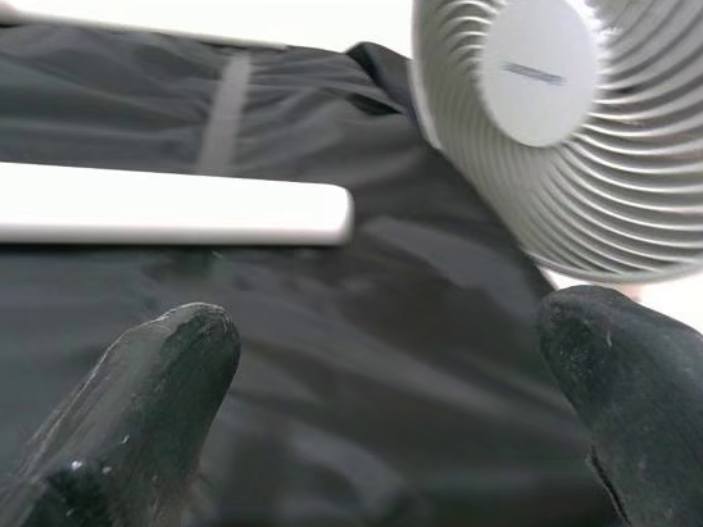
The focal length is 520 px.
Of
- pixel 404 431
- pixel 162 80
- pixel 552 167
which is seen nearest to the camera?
pixel 404 431

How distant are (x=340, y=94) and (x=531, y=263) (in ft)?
0.786

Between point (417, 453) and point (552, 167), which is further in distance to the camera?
point (552, 167)

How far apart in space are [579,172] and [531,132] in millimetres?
33

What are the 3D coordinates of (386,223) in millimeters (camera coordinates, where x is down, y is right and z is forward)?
(-19, 16, 244)

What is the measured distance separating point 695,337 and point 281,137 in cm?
29.0

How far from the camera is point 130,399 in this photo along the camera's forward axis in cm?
6.5

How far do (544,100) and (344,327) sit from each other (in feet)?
0.553

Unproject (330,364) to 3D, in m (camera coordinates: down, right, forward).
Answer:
(0.033, -0.007, 0.170)

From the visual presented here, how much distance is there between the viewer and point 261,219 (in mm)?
224

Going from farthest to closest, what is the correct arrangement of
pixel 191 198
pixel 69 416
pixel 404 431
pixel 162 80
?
pixel 162 80 > pixel 191 198 > pixel 404 431 > pixel 69 416

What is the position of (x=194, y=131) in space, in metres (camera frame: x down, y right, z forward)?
(-0.086, -0.103, 0.334)

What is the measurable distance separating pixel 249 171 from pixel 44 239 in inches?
4.55

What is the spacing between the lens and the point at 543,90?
0.264 m

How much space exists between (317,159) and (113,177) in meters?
0.123

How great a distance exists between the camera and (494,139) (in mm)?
307

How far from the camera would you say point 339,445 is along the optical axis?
15.0 centimetres

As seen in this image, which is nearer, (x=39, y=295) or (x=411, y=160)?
(x=39, y=295)

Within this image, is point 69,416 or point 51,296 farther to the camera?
point 51,296

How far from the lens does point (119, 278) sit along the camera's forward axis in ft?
0.650

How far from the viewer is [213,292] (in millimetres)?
198

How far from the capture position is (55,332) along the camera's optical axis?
170 mm

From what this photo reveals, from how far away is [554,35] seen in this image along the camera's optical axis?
24.9cm
